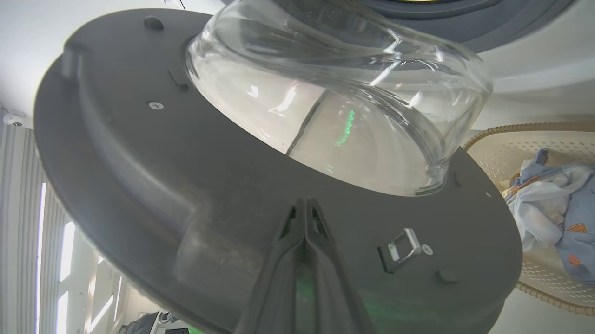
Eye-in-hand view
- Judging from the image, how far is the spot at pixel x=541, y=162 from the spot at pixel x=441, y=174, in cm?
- The distance is about 31.3 centimetres.
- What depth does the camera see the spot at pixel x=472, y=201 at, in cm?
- Its depth is about 18.4 centimetres.
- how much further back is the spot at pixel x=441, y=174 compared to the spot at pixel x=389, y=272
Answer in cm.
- The gap is 8.0 centimetres.
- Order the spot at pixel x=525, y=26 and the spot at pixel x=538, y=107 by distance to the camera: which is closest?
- The spot at pixel x=525, y=26.
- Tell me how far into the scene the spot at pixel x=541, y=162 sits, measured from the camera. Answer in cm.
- 35.3 centimetres, roughly.
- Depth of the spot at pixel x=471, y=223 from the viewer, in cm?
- I'd estimate 16.4 centimetres.
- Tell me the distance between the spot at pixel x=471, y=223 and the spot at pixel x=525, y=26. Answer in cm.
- Around 22.1 centimetres.
